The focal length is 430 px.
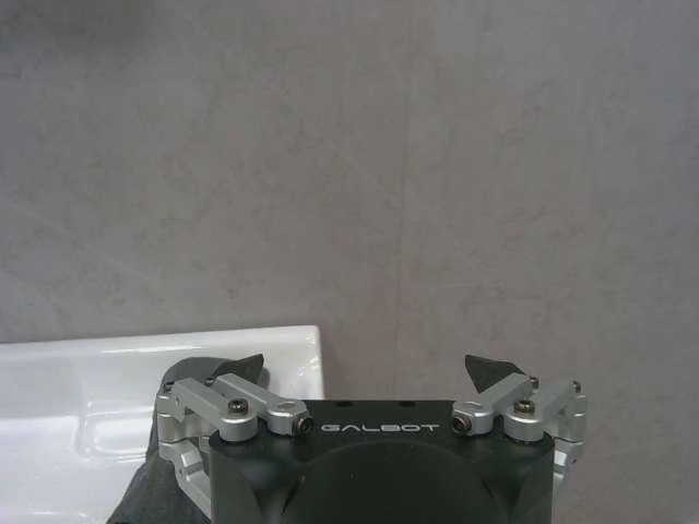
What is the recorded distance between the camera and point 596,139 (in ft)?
1.31

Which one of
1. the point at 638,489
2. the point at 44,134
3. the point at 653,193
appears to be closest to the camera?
the point at 44,134

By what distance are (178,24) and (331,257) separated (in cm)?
22.8

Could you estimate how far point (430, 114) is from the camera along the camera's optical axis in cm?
37.1

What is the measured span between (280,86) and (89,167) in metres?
0.17

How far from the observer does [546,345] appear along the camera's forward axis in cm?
51.0

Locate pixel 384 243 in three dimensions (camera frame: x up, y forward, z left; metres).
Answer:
(0.020, 0.420, -0.041)

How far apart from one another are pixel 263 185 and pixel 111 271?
0.540 ft

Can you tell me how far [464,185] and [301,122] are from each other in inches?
6.40

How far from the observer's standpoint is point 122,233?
15.00 inches

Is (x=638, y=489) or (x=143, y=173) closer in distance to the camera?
(x=143, y=173)

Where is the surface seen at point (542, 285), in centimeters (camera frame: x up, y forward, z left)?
(-2.3, 47.0, -22.0)

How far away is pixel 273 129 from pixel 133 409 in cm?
30.3

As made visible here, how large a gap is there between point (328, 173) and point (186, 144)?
0.398 ft

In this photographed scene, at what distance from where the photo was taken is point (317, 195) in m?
0.39

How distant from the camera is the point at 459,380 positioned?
0.51 meters

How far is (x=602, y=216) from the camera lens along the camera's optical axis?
1.446 feet

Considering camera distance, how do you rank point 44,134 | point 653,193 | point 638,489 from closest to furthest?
point 44,134, point 653,193, point 638,489

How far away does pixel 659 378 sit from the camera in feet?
1.83

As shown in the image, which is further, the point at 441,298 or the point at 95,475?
the point at 441,298

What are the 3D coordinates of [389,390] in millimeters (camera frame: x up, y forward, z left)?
(-148, 503, -54)

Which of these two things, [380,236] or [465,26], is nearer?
[465,26]

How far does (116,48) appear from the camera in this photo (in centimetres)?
31.8
